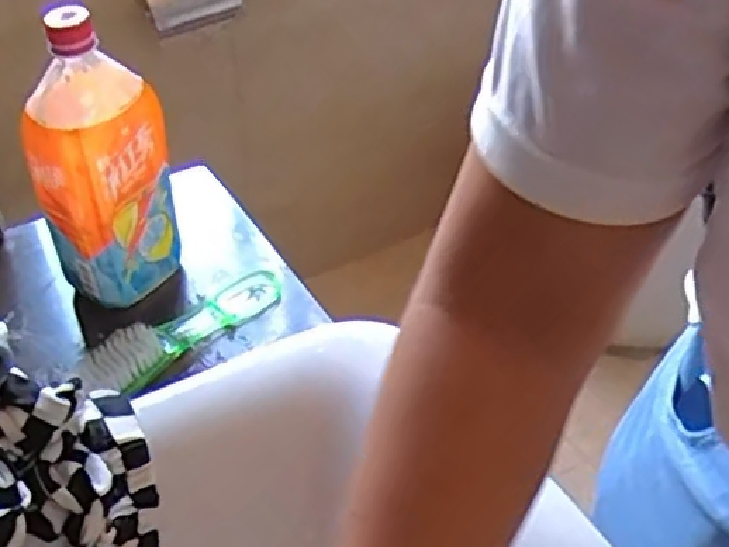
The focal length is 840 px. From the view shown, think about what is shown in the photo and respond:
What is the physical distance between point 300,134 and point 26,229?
2.669 feet

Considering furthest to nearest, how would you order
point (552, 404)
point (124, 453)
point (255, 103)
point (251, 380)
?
point (255, 103) → point (251, 380) → point (124, 453) → point (552, 404)

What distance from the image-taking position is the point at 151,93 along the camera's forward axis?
1.944 feet

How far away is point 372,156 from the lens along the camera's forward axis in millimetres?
1621

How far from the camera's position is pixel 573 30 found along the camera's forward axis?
0.282 metres

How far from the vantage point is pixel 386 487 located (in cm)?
33.5

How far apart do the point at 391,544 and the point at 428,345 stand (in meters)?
0.081

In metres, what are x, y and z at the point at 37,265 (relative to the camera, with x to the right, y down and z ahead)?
(-0.284, -0.009, 0.705)

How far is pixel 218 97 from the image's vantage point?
1.343 m

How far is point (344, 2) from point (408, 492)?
127.7 cm

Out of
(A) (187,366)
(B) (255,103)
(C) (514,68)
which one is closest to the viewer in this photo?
(C) (514,68)

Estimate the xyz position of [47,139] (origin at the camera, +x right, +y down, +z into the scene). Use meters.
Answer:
(-0.218, -0.093, 0.567)

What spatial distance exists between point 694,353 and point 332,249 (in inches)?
45.26

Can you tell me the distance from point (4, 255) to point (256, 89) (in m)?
0.758

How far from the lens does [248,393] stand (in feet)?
1.570

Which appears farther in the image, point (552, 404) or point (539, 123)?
point (552, 404)

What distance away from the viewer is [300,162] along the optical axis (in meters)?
1.525

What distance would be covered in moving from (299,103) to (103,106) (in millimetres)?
910

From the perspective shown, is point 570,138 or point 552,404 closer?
point 570,138

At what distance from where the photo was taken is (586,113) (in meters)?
0.291

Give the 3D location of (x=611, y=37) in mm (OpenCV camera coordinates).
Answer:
(73, -71, 278)

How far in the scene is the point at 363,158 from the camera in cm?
161.2
